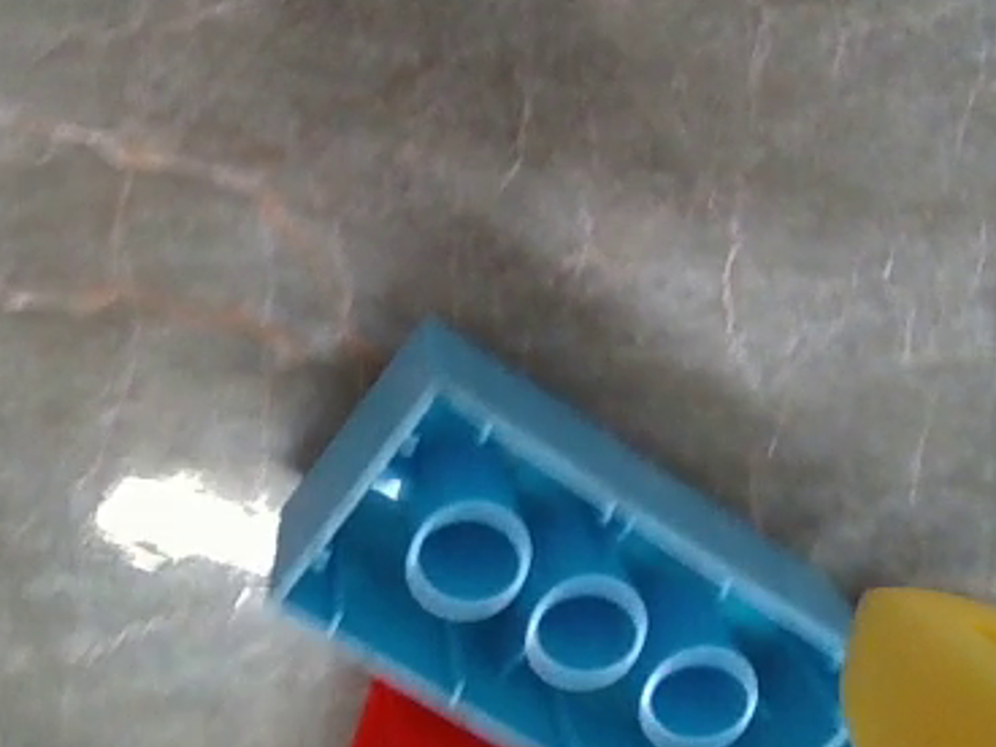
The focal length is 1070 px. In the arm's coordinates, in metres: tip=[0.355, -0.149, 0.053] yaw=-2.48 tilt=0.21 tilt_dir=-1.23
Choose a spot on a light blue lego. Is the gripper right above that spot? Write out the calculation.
Light blue lego: pixel (502, 558)
Going straight down, the gripper lands at: (377, 499)
Offset right in the picture ≈ 0.014 m
Offset up in the picture ≈ -0.005 m
Picture right, in the arm's axes = (cos(yaw), sin(yaw)) = (cos(-2.48), sin(-2.48)) = (-0.789, -0.614)
Picture up, in the arm's axes = (-sin(yaw), cos(yaw)) = (0.614, -0.789)
Move = offset right * picture right + offset up * picture up = 0.014 * (-0.789, -0.614) + (-0.005) * (0.614, -0.789) = (-0.014, -0.005) m
Target = tip + move = (0.355, -0.149) + (-0.014, -0.005) = (0.341, -0.154) m
Length of the move = sqrt((-0.014)^2 + (-0.005)^2) = 0.015 m
Lined up (within 0.02 m)? 0.015 < 0.02, so yes
